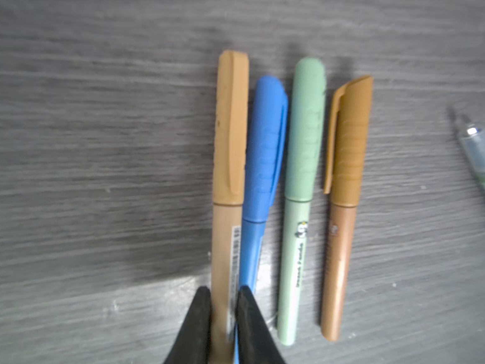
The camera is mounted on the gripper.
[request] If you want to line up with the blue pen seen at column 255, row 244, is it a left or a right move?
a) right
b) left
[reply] a
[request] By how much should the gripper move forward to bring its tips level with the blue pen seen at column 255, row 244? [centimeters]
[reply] 1.3 cm
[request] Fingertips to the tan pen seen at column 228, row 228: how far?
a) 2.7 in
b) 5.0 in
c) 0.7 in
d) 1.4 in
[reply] d
